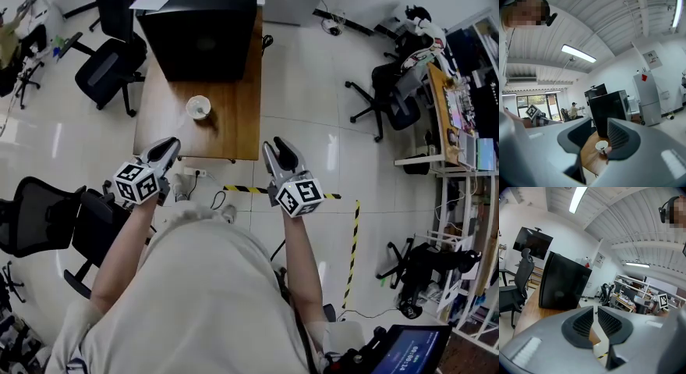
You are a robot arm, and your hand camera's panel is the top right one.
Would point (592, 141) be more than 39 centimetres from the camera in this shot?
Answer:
Yes.
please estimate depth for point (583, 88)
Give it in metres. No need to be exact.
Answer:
3.36 metres.
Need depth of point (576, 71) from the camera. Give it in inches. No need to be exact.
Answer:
100 inches.
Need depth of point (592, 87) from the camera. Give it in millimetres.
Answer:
2907 millimetres.
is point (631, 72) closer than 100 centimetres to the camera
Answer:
No.
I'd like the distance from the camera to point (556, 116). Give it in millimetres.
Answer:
4420 millimetres.
